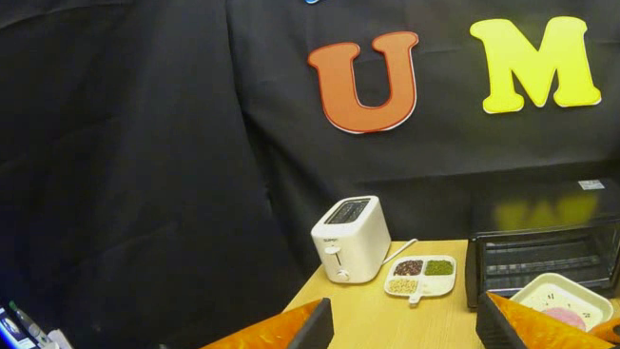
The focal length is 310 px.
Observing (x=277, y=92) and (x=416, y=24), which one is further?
(x=277, y=92)

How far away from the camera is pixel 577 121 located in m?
0.515

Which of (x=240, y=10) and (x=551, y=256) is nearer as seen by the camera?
(x=551, y=256)

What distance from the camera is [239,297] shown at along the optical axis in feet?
2.643

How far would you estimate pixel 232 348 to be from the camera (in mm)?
101

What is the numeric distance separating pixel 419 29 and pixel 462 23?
0.369ft

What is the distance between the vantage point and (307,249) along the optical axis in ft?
3.139

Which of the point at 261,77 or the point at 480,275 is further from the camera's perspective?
the point at 261,77

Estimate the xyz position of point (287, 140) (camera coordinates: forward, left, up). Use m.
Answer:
(0.839, 0.064, 0.106)

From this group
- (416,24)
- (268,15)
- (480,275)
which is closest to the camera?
(480,275)

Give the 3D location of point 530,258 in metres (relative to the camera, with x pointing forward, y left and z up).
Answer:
(0.438, -0.399, -0.187)

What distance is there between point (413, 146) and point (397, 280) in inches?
15.07

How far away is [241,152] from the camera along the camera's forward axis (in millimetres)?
833

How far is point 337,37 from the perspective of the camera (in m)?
0.744

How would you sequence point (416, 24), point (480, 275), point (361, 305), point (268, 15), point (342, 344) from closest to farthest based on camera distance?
point (480, 275)
point (342, 344)
point (361, 305)
point (416, 24)
point (268, 15)

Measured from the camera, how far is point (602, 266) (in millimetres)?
316

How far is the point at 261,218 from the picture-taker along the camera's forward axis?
0.869 metres

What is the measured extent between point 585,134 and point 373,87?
57.4 cm

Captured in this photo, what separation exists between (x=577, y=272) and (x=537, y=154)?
37.6 cm

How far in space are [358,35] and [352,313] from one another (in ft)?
2.446

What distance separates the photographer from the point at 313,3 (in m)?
0.742

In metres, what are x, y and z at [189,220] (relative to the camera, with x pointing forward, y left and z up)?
(0.735, 0.317, -0.127)

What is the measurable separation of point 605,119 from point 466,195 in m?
0.448
